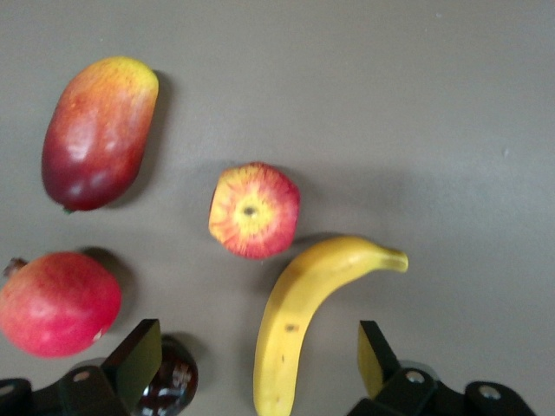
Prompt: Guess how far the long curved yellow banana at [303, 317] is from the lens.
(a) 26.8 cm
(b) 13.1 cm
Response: a

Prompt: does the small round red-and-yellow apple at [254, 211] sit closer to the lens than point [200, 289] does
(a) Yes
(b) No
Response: a

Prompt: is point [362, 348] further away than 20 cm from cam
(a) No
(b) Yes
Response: a

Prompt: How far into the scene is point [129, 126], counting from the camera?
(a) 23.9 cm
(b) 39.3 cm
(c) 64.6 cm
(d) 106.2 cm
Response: a

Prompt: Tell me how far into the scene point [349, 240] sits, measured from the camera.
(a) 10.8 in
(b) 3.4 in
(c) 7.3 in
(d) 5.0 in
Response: a

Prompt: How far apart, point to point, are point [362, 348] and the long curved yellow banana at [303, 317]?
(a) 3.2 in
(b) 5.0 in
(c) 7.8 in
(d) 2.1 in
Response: b

